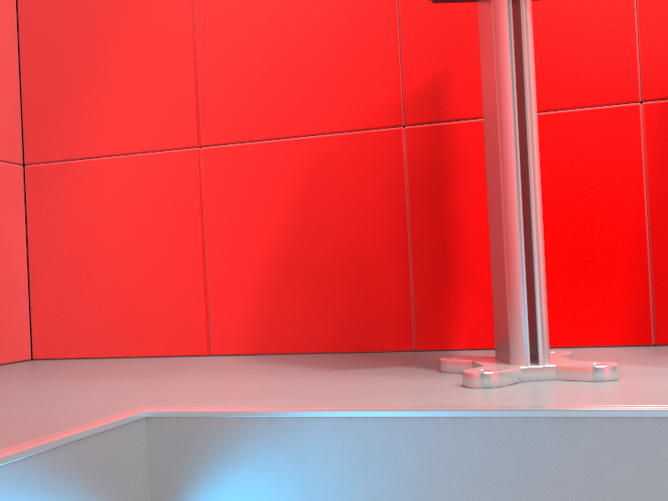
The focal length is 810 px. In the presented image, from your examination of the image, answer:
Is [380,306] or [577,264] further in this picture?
[380,306]

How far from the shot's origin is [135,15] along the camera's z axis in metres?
2.02

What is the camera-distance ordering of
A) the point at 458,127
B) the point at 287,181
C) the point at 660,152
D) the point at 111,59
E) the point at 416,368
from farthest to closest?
the point at 111,59, the point at 287,181, the point at 458,127, the point at 660,152, the point at 416,368

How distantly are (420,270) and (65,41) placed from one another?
108 cm

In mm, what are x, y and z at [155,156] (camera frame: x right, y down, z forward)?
(-433, -228, 1992)

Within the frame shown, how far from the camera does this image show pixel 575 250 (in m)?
1.69

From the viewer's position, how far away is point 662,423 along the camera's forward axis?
0.89 m

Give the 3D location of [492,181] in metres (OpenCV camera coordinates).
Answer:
(0.26, -0.11, 1.30)

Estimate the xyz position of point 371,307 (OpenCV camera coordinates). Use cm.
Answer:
(8, 13, 182)

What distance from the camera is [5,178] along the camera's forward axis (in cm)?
204

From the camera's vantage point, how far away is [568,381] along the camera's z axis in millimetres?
1175

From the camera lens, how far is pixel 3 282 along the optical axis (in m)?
2.01

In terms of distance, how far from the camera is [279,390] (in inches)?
48.8

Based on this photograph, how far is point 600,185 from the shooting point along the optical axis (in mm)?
1673

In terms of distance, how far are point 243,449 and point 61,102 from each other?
52.5 inches

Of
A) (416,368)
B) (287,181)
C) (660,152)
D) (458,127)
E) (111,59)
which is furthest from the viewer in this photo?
(111,59)

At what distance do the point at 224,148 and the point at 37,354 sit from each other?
2.38ft

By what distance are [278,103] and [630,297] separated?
2.93ft

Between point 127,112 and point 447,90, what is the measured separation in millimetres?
793

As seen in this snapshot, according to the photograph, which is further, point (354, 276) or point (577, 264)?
point (354, 276)

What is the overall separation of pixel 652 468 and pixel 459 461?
0.72ft

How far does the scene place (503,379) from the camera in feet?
3.80

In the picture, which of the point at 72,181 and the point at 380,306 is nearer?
the point at 380,306
